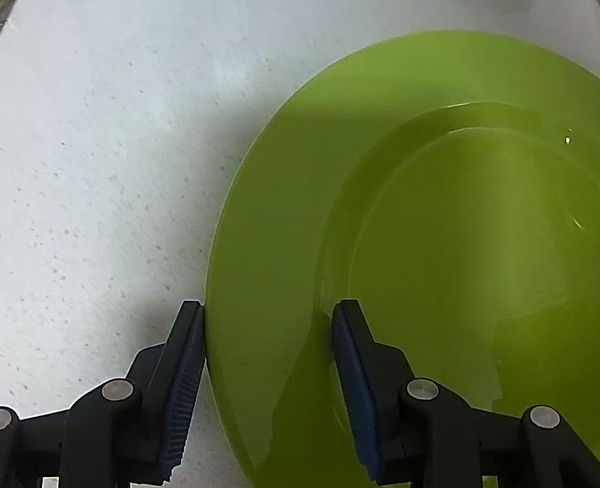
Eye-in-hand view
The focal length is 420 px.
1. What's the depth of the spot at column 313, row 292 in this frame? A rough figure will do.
0.12 m.
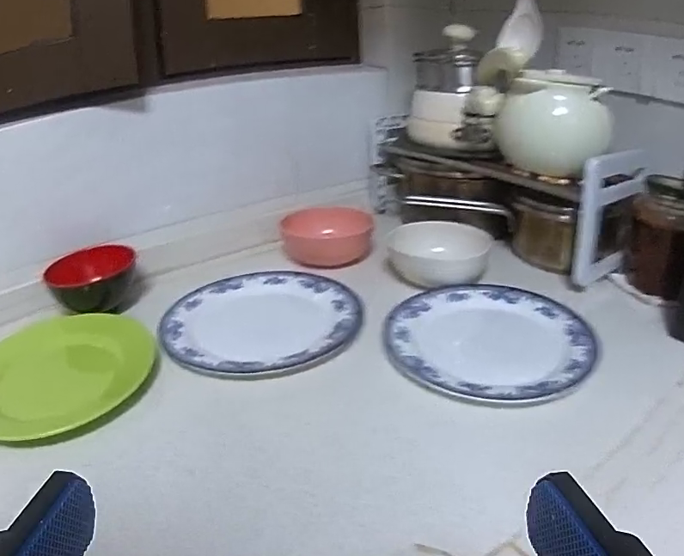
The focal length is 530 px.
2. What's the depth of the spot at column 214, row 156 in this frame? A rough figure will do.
0.72 m.
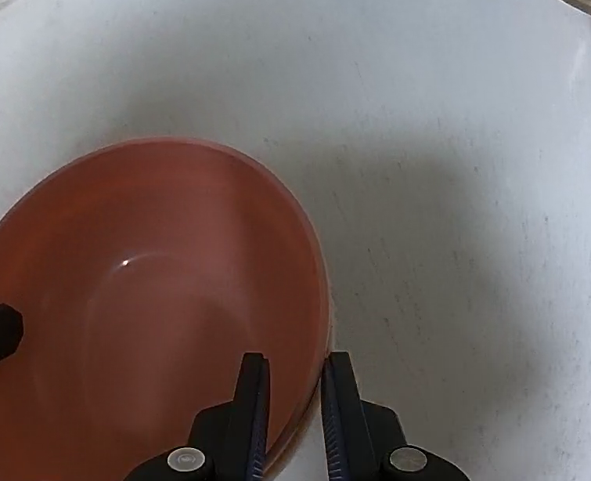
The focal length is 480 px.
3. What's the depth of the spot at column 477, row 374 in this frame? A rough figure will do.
0.18 m.
